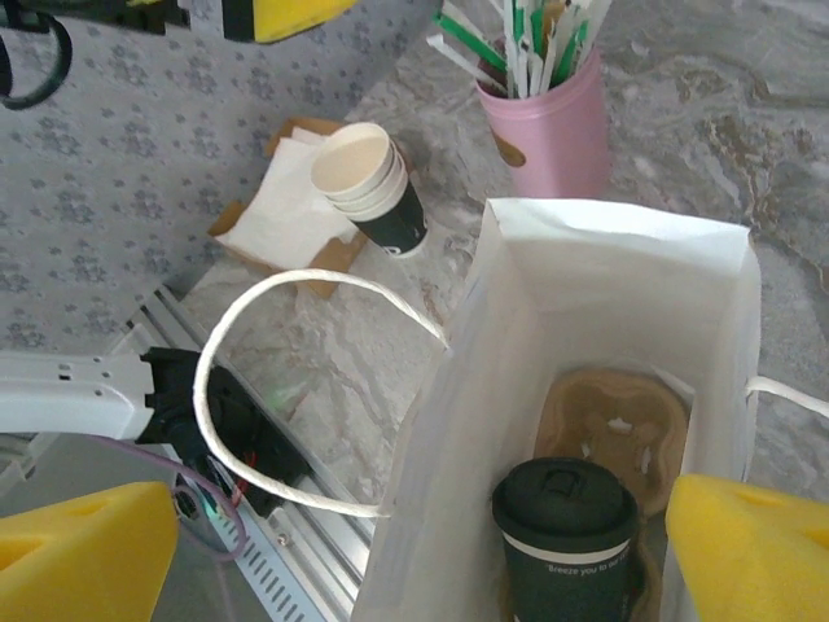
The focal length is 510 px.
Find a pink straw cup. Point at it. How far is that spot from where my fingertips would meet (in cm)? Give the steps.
Where the fingertips would meet: at (421, 503), depth ≈ 9.3 cm
Pink straw cup: at (557, 123), depth ≈ 43.8 cm
Forward = object depth - fingertip depth = 43.8 - 9.3 = 34.5 cm
Right of the fingertips ≈ 12.2 cm
Down from the fingertips ≈ -19.9 cm
Straight-line distance = sqrt(forward^2 + right^2 + down^2) = sqrt(34.5^2 + 12.2^2 + (-19.9)^2) = 41.7 cm
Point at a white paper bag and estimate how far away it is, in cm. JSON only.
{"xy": [609, 277], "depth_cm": 26.5}
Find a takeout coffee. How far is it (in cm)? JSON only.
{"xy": [566, 525], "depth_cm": 28.8}
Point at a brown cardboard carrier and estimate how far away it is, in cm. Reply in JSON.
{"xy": [609, 415], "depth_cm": 41.5}
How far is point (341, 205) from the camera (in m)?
0.493
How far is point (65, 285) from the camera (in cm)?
66.3
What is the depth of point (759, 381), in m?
0.167
